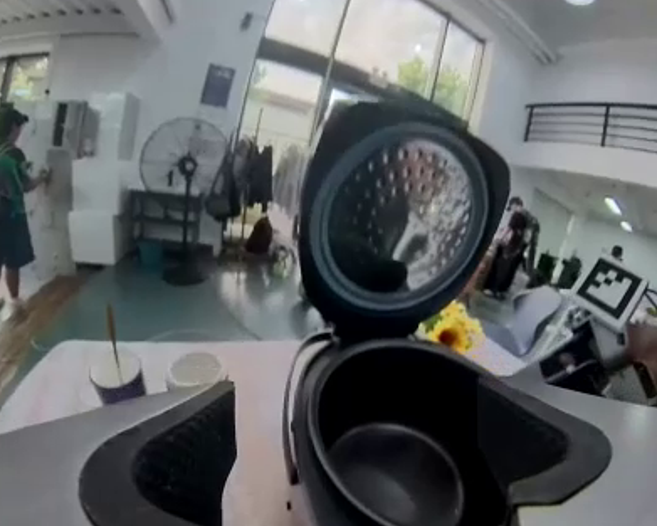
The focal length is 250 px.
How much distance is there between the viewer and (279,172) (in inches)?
116.76

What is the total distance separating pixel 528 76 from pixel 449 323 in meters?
6.07

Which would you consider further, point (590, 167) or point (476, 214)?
point (590, 167)

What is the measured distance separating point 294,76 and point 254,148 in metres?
1.25

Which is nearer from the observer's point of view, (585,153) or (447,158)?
(447,158)

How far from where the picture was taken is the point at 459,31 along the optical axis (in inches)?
123.44

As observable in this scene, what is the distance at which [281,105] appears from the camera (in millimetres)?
2931

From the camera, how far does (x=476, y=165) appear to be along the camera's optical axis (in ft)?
0.85

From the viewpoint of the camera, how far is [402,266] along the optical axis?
1.033 feet

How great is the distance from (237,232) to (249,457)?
2.85m

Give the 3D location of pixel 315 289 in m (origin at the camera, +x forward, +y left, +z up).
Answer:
(0.287, 0.015, -0.030)

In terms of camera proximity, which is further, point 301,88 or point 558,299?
point 301,88

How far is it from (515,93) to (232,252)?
5580mm

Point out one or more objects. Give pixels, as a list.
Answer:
- rice cooker (402,409)

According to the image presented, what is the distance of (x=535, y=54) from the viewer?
3131 mm

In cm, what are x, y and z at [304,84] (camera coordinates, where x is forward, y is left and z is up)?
(292.2, 35.3, 230.3)

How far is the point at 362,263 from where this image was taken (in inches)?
11.74

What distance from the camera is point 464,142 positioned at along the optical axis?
243mm
